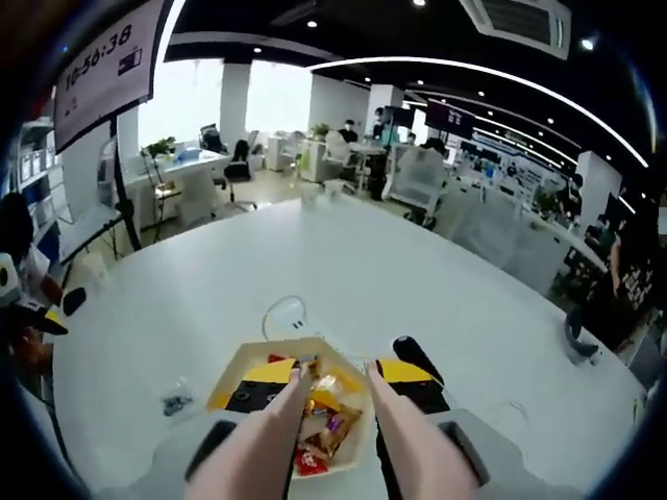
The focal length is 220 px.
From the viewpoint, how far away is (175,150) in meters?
1.752

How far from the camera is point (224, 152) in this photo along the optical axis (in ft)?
11.626

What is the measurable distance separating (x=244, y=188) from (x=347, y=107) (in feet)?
13.212

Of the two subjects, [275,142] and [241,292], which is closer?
[241,292]

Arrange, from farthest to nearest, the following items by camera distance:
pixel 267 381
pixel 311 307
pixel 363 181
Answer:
pixel 363 181
pixel 311 307
pixel 267 381

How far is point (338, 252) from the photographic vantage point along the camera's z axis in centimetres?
56.7

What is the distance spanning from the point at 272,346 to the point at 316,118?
19.219 ft

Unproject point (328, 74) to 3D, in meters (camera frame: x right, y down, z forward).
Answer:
(-0.236, -4.895, 4.350)

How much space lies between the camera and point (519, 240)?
67.1 centimetres

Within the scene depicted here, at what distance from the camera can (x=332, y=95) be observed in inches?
184.58

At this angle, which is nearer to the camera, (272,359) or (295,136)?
(272,359)

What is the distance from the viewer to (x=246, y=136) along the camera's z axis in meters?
4.042

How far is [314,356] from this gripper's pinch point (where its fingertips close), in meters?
0.197

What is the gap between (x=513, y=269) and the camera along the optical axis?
694mm

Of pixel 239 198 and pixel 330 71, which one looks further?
pixel 330 71

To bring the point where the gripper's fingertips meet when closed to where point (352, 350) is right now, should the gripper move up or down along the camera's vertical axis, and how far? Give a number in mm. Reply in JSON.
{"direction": "down", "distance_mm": 91}

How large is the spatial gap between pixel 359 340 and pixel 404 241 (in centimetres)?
40.9

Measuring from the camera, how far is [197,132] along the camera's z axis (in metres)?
3.225

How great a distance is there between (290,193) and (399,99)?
4.516 meters

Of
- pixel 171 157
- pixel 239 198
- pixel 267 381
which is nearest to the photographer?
pixel 267 381

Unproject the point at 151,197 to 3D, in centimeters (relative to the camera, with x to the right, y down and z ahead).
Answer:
(-241.0, -79.6, 202.3)

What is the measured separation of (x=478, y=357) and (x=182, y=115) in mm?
5048

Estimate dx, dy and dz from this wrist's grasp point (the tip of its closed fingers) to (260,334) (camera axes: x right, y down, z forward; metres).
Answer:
(-0.139, 0.070, 0.206)

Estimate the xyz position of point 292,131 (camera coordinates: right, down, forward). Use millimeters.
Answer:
(-900, -2522, 3806)

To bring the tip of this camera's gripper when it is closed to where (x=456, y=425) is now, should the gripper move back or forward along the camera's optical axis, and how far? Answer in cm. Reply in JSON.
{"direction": "back", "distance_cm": 8.1}

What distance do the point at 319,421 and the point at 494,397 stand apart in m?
0.295

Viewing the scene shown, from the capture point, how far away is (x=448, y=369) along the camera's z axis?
30.6 centimetres
